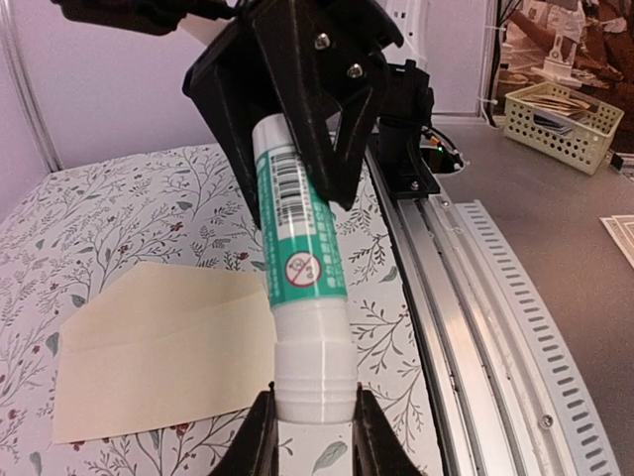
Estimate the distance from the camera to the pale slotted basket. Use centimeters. 43.6 cm
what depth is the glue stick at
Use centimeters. 8.1 cm
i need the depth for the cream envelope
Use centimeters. 26.5 cm
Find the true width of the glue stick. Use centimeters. 2.1 cm
